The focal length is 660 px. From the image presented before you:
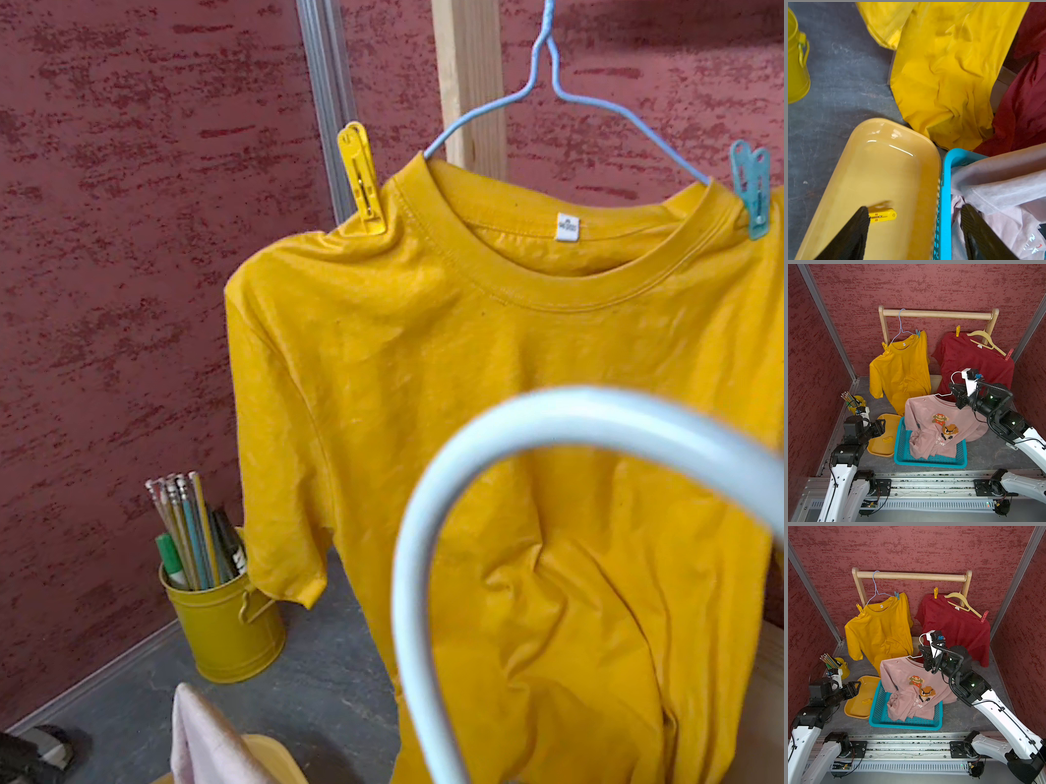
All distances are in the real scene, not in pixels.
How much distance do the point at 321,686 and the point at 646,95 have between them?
1.876 feet

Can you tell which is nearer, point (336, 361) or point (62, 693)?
point (336, 361)

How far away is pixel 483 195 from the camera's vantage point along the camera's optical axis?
40.2cm

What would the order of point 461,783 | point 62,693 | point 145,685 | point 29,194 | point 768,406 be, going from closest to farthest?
point 461,783
point 768,406
point 29,194
point 145,685
point 62,693

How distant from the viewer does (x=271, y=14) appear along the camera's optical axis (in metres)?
0.753

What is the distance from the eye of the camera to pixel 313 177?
0.827 m

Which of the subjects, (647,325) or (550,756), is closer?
(647,325)

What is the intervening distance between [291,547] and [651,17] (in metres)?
0.456

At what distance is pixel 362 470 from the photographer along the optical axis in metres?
0.485

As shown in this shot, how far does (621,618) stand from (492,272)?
0.270 meters

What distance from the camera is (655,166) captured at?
1.755 ft

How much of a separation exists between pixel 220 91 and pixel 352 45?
0.151 metres

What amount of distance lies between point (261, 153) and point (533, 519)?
0.506 meters

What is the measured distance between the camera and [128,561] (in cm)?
78.2

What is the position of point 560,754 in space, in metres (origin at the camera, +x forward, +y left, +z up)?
(0.471, -0.130, -0.258)

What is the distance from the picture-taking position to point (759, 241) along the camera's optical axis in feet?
1.351

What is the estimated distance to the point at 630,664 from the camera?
0.478m

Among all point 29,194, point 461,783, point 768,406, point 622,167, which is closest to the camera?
point 461,783

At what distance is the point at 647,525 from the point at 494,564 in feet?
0.402

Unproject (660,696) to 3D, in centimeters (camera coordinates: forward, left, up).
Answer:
(45.3, -20.0, -21.1)

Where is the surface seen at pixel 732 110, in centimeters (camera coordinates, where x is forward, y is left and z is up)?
(47.0, -25.0, 19.0)

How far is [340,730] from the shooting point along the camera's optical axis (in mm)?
600
